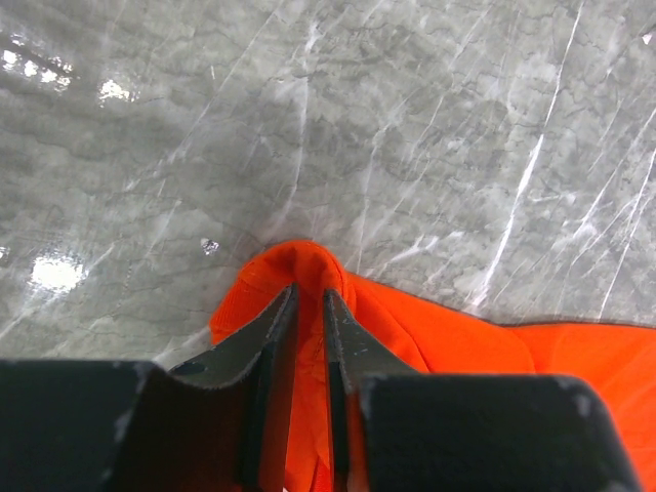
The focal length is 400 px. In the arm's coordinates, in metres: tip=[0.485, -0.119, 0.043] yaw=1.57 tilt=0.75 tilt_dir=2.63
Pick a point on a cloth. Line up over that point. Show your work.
Cloth: at (436, 338)
Where the gripper would land: (294, 281)
Error right in the picture ≈ 0.077 m
Error up in the picture ≈ -0.043 m
Picture right, in the arm's axes = (cos(yaw), sin(yaw)) = (cos(1.57), sin(1.57)) = (0.001, 1.000)
Picture up, in the arm's axes = (-sin(yaw), cos(yaw)) = (-1.000, 0.001)
Move = error right * picture right + error up * picture up = 0.077 * (0.001, 1.000) + (-0.043) * (-1.000, 0.001) = (0.043, 0.077) m
Target = tip + move = (0.485, -0.119) + (0.043, 0.077) = (0.528, -0.042) m
Length of the move = sqrt(0.043^2 + 0.077^2) = 0.088 m
Lined up before moving (within 0.02 m)? 0.088 >= 0.02, so no
